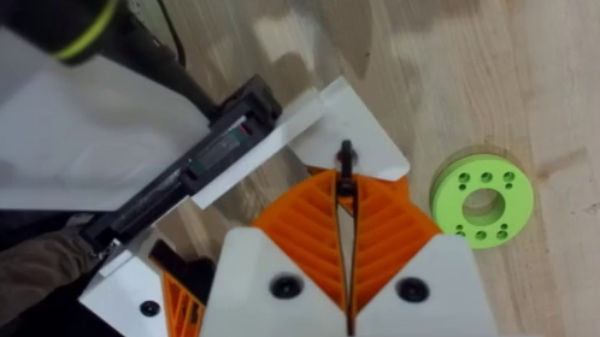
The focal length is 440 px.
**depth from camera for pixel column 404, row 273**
0.123 m

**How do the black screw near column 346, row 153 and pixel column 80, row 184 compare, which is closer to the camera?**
Pixel column 80, row 184

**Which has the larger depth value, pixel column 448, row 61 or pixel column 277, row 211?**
Pixel column 448, row 61

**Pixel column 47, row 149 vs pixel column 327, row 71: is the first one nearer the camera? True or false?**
True

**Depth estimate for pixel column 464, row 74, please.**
0.354 m

